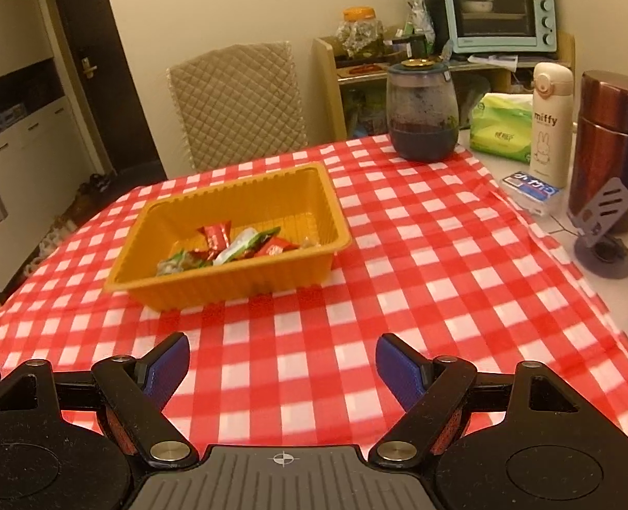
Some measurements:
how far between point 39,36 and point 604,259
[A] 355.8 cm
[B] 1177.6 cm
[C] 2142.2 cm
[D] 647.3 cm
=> A
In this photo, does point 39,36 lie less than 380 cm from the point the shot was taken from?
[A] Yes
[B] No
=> A
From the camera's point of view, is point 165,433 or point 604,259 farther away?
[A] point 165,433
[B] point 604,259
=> B
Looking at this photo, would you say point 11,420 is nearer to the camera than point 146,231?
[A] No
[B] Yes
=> B
